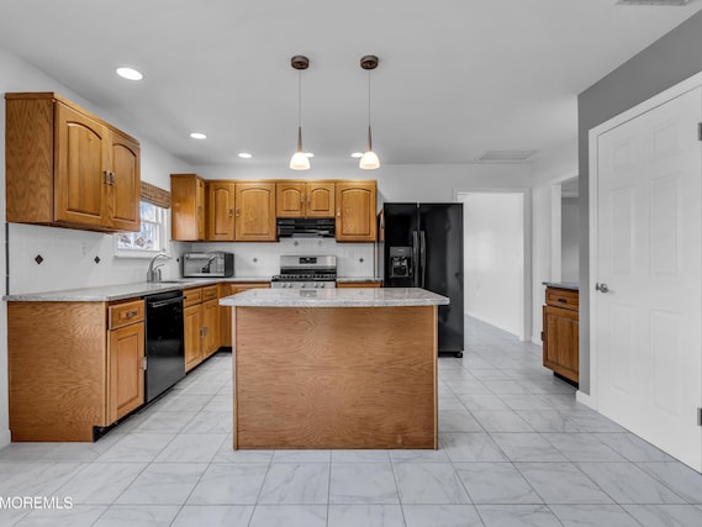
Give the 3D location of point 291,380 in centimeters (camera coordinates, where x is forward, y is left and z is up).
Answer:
(225, 37, -72)

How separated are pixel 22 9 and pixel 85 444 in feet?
8.38

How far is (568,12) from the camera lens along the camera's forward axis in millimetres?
2075

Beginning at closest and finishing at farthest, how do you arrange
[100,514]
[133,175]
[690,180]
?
[100,514], [690,180], [133,175]

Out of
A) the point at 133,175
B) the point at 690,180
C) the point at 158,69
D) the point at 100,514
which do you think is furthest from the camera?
the point at 133,175

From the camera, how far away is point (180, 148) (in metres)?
4.41

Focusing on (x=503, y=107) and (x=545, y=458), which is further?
(x=503, y=107)

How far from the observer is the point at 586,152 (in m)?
2.97

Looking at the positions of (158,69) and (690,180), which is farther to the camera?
(158,69)

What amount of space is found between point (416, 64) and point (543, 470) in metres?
2.64

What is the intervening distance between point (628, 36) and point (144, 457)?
389cm

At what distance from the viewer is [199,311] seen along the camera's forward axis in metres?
3.85

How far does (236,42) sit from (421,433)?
270cm

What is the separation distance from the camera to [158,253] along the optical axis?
14.0ft

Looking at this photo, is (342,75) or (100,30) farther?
(342,75)

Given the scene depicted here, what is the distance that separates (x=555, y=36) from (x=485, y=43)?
416mm

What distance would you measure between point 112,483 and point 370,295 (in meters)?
1.71

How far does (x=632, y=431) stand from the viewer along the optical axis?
8.16ft

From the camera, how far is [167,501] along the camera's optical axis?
1.75m

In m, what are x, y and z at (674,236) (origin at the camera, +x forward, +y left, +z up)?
(2.19, -1.89, 0.16)

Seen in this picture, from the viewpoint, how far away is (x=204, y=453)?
86.6 inches

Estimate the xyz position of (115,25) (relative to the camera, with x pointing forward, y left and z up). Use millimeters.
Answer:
(2107, 1373, 1385)

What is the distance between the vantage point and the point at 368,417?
7.43 feet
